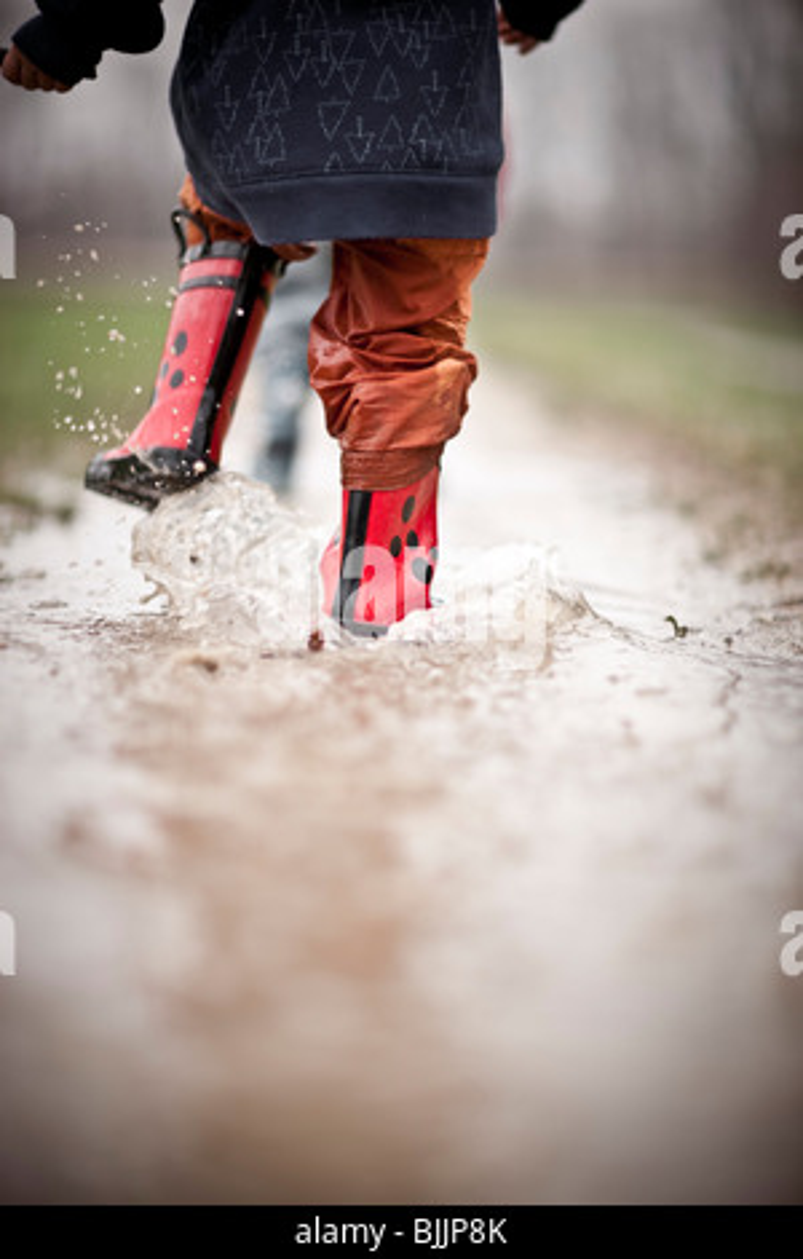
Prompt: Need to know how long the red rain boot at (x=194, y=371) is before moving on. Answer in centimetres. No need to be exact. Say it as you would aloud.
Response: Twenty-two centimetres

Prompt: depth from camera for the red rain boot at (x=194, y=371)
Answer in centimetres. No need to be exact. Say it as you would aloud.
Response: One hundred nineteen centimetres

